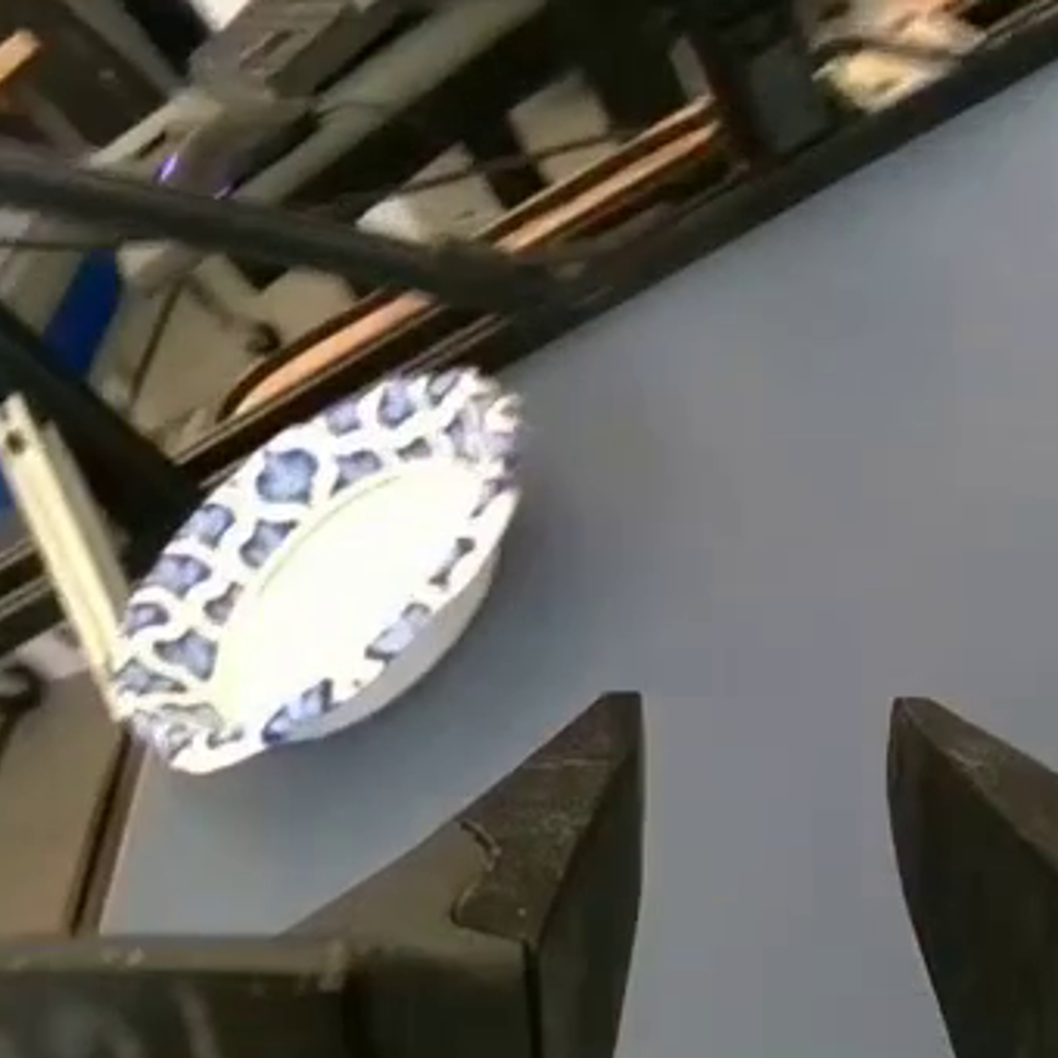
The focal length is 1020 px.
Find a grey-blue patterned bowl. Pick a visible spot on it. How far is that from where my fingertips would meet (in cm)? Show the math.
Where the fingertips would meet: pixel (772, 739), depth ~ 10.9 cm
Grey-blue patterned bowl: pixel (306, 595), depth ~ 43.7 cm
Ahead = object depth - fingertip depth = 43.7 - 10.9 = 32.8 cm
Right of the fingertips ~ -16.9 cm
Down from the fingertips ~ -0.6 cm
Straight-line distance = sqrt(ahead**2 + right**2 + down**2) = sqrt(32.8**2 + (-16.9)**2 + (-0.6)**2) = 36.9 cm
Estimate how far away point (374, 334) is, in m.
0.545
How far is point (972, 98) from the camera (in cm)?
47.2
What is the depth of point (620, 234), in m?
0.496
